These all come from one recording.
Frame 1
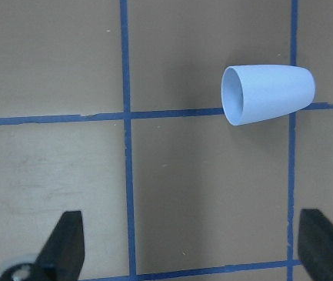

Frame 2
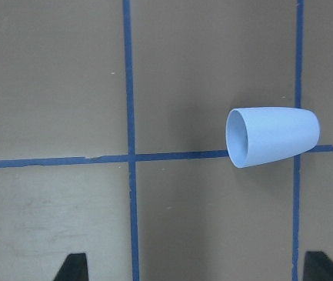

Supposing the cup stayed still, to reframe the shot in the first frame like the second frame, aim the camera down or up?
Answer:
up
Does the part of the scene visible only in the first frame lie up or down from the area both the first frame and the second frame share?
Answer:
down
